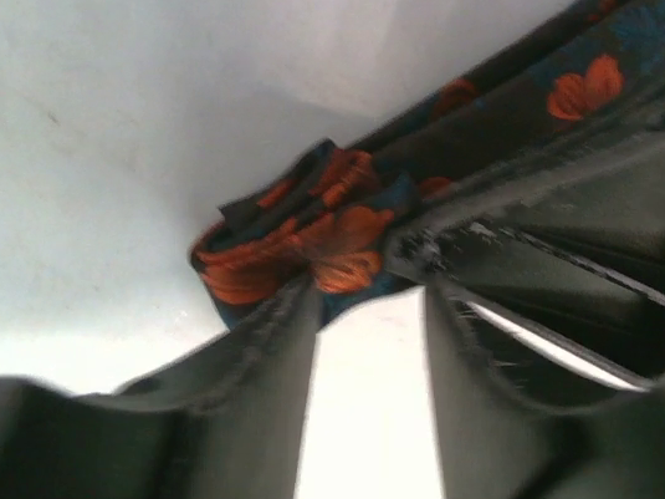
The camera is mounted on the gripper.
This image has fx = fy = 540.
- Is the flowered fabric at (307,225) to your left, gripper-wise?
A) Yes
B) No
- A) Yes
- Forward distance along the tool axis, fingertips to the flowered fabric? Answer in m.
- 0.009 m
